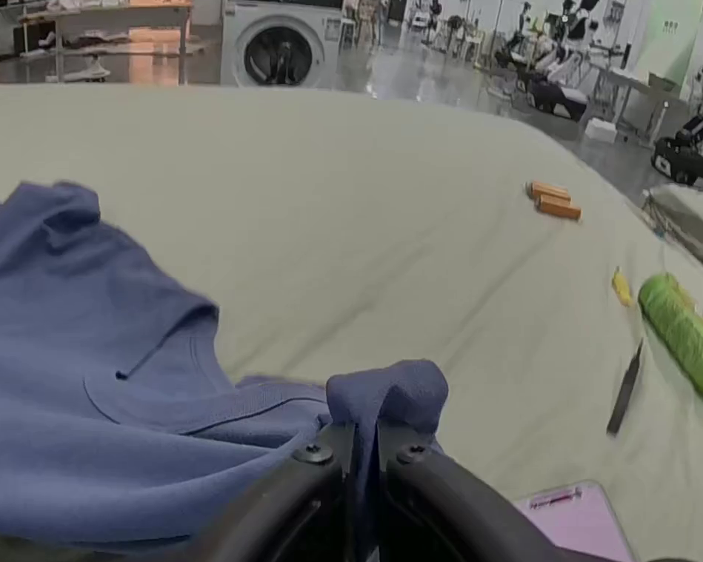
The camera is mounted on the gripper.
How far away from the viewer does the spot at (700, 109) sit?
278.1 cm
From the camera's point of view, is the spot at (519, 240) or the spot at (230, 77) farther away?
The spot at (230, 77)
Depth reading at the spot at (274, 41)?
187.3 cm
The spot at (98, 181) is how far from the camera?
47.7 cm
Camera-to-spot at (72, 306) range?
30.7 cm
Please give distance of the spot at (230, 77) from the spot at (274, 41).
29.0 cm
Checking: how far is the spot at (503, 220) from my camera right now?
52.7 cm
